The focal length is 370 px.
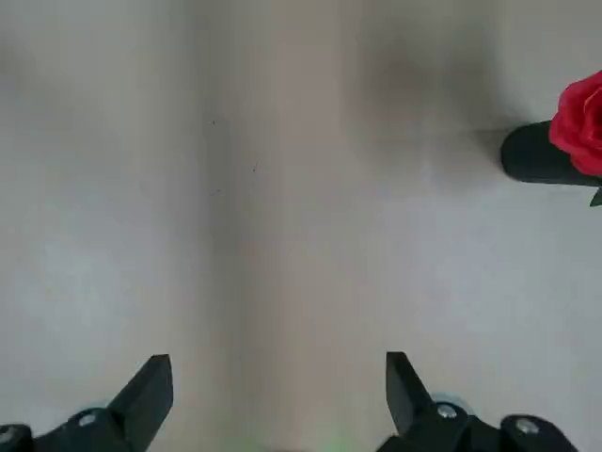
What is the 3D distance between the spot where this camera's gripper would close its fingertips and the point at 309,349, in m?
0.53

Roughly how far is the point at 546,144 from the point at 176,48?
55.9 cm

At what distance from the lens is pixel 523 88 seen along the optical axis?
0.58 m

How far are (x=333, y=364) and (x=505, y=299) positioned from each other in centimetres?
32.9

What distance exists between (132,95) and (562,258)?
78.0cm

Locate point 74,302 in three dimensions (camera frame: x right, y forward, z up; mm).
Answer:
(-408, 647, -135)

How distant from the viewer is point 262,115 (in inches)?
23.39

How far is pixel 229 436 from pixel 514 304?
579 millimetres

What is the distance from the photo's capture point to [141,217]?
0.62 meters

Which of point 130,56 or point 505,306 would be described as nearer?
point 130,56

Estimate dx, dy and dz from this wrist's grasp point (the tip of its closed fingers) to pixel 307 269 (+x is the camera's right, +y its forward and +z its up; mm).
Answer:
(17, 480, -19)

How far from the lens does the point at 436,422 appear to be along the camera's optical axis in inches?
3.61

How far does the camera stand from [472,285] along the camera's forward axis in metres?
0.64

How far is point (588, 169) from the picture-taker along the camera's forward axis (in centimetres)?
31.0

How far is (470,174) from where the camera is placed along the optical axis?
0.61m

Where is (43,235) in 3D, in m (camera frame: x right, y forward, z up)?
(-0.450, 0.629, -0.014)

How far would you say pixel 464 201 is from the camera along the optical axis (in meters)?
0.61

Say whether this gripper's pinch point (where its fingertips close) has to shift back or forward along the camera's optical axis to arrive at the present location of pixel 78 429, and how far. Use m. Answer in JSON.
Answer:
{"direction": "back", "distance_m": 0.062}

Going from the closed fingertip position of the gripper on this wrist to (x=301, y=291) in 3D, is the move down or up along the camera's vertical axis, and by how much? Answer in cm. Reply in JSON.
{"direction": "down", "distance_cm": 5.8}

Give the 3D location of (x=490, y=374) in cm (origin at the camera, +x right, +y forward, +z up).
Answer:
(34.7, 66.6, -27.0)

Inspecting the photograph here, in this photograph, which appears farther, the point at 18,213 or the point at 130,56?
the point at 18,213

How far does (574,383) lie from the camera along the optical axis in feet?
2.19

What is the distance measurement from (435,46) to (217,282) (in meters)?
0.53

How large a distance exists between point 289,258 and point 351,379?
0.26 meters

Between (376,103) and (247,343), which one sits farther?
(247,343)
